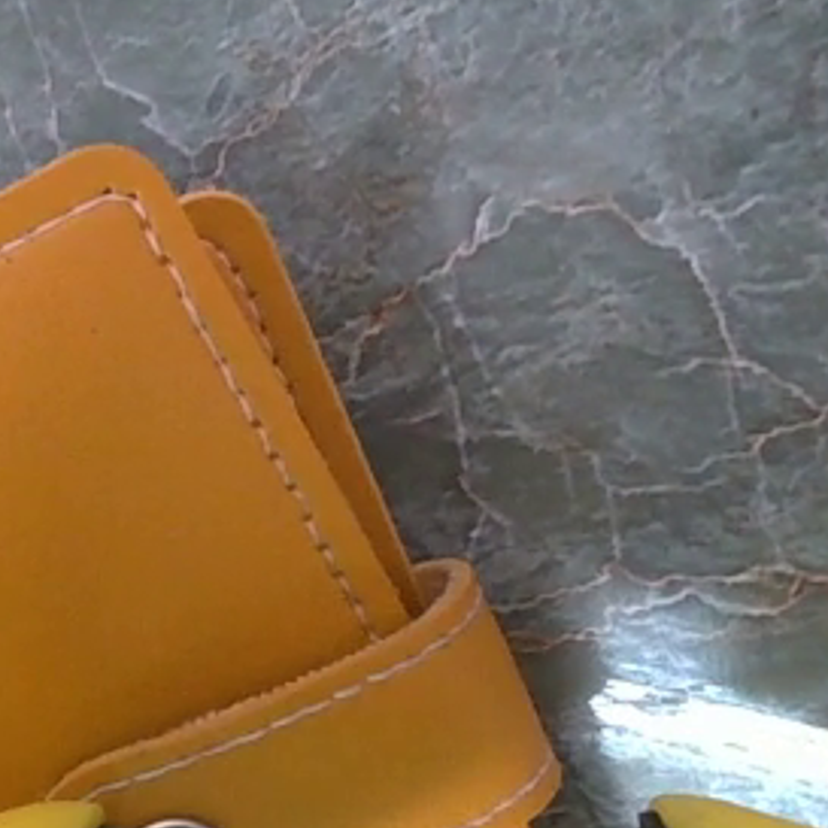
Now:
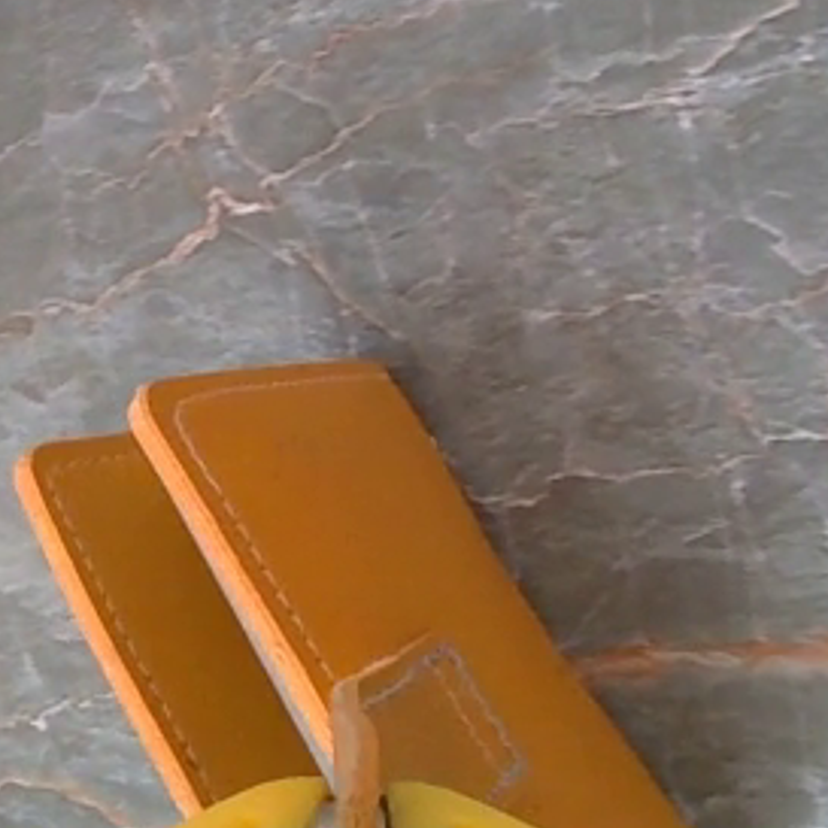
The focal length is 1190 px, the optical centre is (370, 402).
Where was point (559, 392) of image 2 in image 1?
out of view
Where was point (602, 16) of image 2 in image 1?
out of view
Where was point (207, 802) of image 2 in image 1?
moved
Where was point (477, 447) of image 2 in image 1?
out of view
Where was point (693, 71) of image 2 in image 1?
out of view
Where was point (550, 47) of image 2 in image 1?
out of view
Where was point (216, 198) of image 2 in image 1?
out of view
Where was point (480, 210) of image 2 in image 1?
out of view
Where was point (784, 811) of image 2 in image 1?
out of view
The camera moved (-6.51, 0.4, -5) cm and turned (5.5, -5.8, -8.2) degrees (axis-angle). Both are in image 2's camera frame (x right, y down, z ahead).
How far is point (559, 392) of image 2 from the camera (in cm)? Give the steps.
Same point in image 1: out of view, so can't triangulate
Depth ≈ 19.0 cm
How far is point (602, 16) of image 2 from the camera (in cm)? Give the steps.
Same point in image 1: out of view, so can't triangulate
Depth ≈ 18.0 cm
